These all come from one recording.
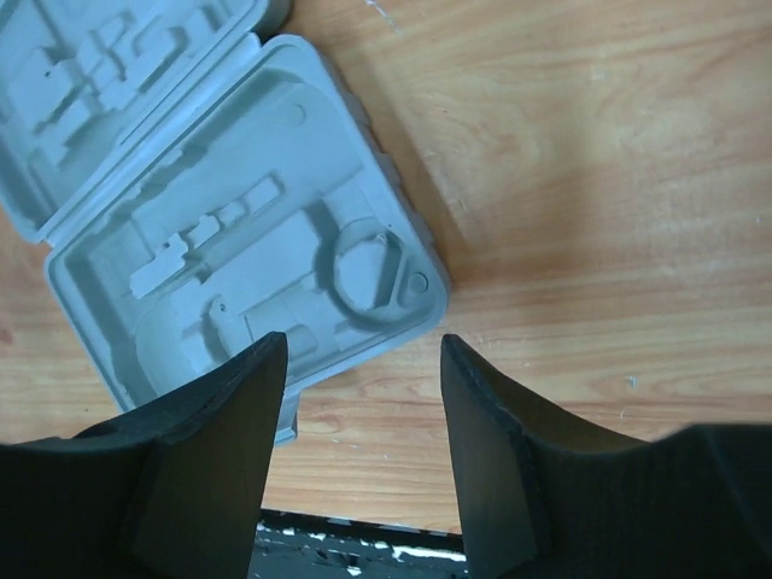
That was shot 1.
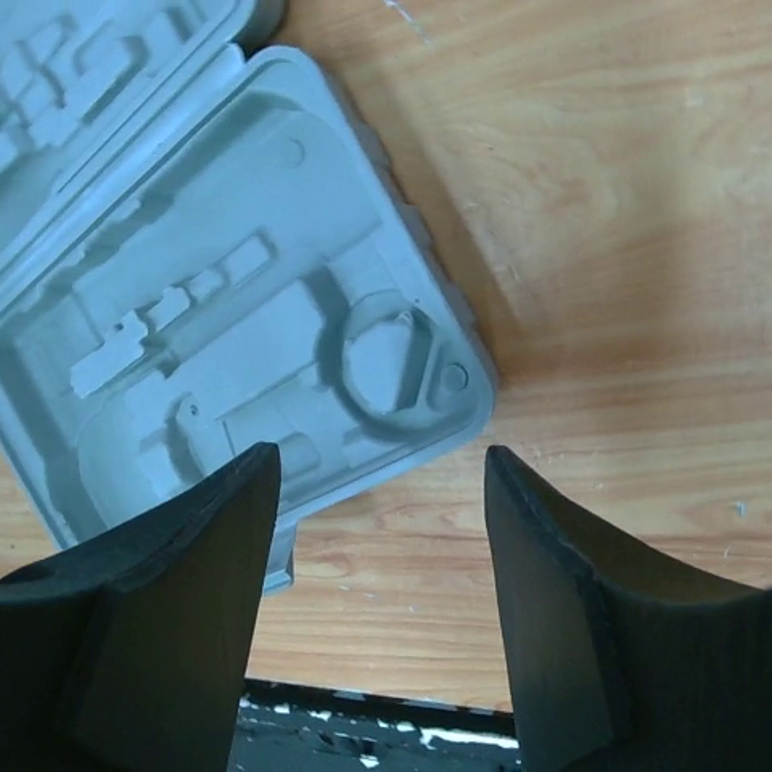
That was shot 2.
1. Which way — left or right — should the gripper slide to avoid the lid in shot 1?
right
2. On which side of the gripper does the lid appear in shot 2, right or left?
left
